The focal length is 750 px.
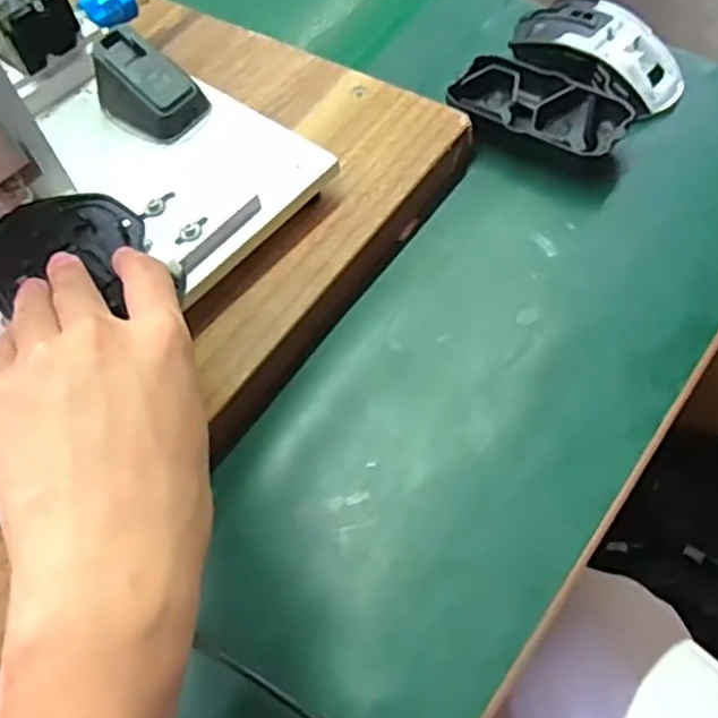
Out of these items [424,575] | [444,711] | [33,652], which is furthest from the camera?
[424,575]

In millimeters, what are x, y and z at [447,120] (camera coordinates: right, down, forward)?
(55, -146, 472)

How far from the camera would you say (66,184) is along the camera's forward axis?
1.268 ft

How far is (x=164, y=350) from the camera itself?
10.55 inches

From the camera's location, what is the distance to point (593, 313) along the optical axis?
0.423 metres

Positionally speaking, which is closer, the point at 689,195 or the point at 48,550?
the point at 48,550

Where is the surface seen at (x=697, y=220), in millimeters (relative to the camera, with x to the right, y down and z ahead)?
(202, -82, 455)

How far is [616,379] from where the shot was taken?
398mm

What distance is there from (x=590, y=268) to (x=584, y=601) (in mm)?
220

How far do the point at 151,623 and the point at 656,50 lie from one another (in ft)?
1.514

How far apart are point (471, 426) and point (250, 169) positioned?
191mm

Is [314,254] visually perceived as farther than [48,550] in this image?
Yes

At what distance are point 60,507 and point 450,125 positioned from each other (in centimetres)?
33.7

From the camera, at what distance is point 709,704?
1.413 ft

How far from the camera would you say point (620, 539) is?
2.887 ft

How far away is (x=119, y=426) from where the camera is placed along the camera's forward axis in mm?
250

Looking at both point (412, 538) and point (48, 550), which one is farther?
point (412, 538)

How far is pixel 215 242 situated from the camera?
405 mm

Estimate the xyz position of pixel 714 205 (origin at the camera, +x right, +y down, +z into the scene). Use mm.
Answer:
(215, -92, 462)

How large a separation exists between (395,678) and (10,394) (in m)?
0.201

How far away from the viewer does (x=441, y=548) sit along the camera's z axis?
1.175 ft

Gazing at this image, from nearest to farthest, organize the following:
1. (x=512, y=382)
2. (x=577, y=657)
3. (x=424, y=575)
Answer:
(x=424, y=575)
(x=512, y=382)
(x=577, y=657)

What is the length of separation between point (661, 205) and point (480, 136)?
0.121 metres
